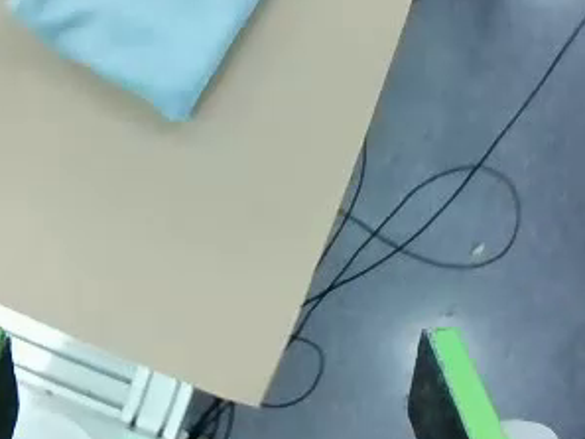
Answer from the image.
The camera is separated from point 158,12 by 51.3 cm.
The camera is separated from point 40,97 by 54.4 cm.
The camera is separated from point 140,75 by 51.5 cm.
The camera is separated from point 448,40 by 141.4 cm.
The camera is separated from point 560,30 by 141.2 cm.
